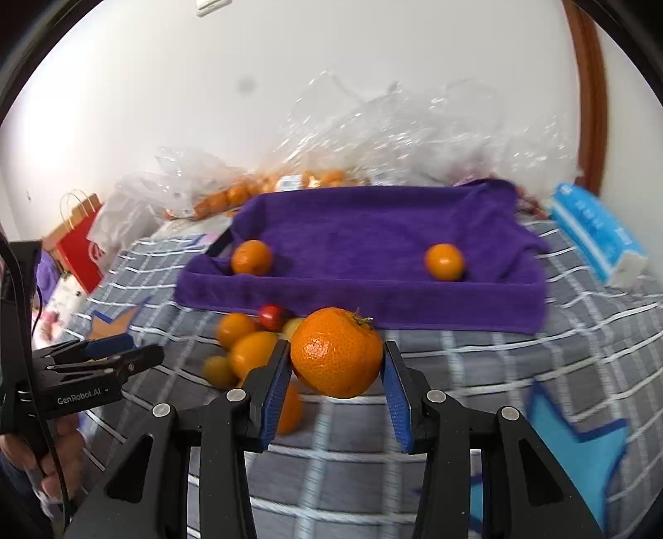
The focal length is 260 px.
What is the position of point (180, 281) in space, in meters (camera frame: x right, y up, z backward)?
(-0.155, 0.001, -0.222)

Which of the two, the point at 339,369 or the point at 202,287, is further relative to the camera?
the point at 202,287

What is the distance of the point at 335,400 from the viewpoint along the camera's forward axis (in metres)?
0.149

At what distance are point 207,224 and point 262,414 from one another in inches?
16.23

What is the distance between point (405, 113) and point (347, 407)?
36.7 centimetres

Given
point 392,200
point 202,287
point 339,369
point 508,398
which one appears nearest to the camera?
point 339,369

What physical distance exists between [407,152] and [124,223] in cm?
62.7

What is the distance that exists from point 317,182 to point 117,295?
359 millimetres

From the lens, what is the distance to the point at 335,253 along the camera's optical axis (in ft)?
0.885

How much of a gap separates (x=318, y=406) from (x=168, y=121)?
0.668 m

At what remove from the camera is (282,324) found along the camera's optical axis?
18.8 centimetres

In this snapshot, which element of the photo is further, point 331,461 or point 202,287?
point 202,287

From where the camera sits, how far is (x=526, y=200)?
299 millimetres

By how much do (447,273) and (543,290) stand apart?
84 millimetres

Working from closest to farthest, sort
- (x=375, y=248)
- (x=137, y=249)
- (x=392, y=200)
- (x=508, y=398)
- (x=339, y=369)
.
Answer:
(x=339, y=369)
(x=508, y=398)
(x=375, y=248)
(x=392, y=200)
(x=137, y=249)

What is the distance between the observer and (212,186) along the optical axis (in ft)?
1.305

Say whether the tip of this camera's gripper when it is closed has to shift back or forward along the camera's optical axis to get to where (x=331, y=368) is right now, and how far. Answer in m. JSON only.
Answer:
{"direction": "back", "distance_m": 0.032}

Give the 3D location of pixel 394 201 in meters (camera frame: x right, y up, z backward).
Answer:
(0.077, 0.108, -0.325)

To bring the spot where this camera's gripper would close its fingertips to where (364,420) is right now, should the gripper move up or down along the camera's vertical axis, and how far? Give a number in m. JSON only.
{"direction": "down", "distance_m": 0.045}

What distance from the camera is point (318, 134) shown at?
383mm

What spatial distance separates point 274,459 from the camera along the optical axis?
0.387ft

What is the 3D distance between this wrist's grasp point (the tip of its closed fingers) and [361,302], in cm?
6.0

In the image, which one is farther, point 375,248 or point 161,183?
point 161,183

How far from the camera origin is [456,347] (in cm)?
16.5

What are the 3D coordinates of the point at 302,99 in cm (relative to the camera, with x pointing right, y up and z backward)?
(-5.5, 29.7, -33.6)

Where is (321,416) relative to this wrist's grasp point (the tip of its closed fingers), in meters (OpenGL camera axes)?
(-0.010, -0.045, -0.013)

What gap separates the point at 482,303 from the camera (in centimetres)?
16.3
